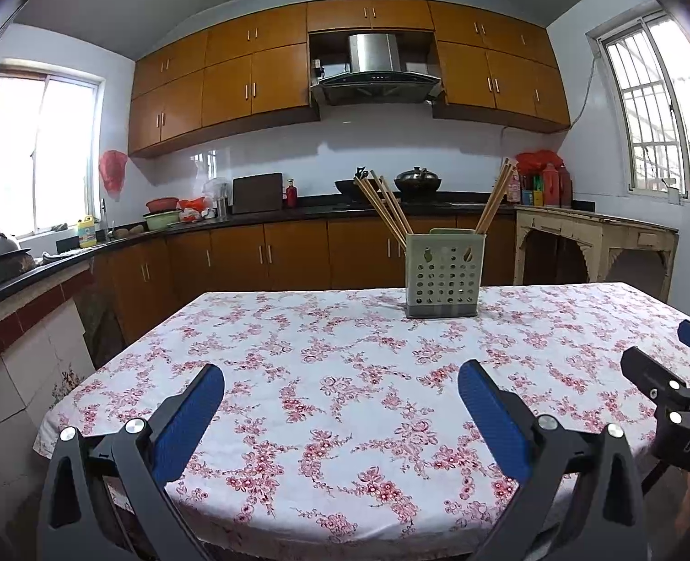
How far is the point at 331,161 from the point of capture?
2.050 metres

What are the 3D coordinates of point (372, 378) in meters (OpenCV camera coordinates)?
(0.033, 0.115, 0.316)

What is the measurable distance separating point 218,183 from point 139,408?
2.211 meters

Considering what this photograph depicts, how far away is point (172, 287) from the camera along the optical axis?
69.24 inches

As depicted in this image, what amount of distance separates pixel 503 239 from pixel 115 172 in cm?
286.6

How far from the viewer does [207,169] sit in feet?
6.911

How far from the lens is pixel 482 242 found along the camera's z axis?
16.66 inches

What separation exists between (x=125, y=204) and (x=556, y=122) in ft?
11.734

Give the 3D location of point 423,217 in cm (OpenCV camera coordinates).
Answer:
(45.5, -36.8, 157.8)

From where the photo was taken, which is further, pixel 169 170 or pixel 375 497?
pixel 169 170

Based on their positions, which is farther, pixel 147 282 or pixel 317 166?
pixel 317 166

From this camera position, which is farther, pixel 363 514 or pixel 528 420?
pixel 363 514

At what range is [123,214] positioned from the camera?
179.2 cm

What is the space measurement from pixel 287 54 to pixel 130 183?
5.497ft

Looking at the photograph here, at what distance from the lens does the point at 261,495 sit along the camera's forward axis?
162 mm

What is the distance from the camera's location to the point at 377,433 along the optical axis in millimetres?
230

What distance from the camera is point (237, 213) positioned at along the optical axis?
2.108 meters
